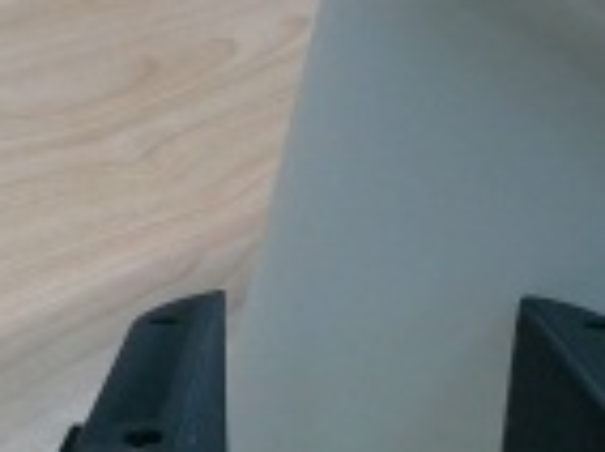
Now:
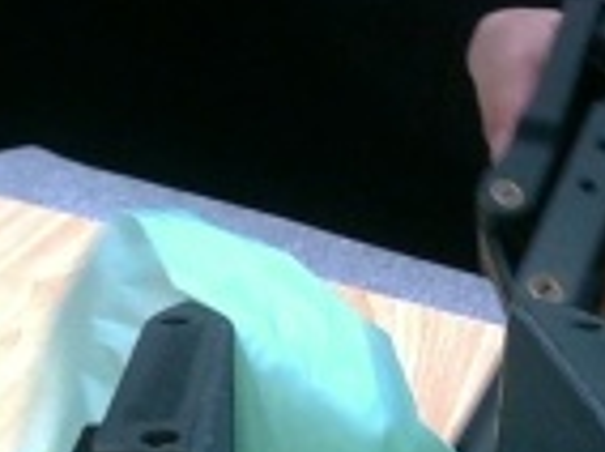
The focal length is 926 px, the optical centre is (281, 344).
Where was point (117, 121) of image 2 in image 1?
out of view
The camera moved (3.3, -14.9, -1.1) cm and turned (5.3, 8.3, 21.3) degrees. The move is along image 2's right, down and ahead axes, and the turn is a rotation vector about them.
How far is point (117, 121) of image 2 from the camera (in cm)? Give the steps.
Same point in image 1: out of view, so can't triangulate
Depth ≈ 143.6 cm
